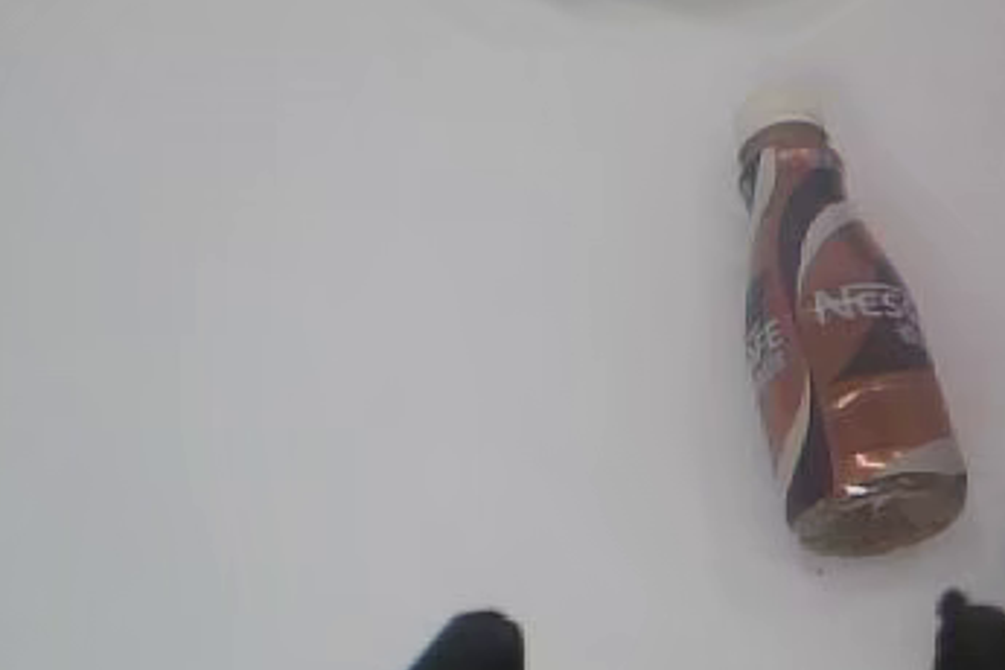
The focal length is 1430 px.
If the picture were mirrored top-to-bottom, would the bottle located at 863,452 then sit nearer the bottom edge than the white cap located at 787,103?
no
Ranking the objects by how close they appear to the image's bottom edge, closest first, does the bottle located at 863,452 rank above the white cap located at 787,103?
yes
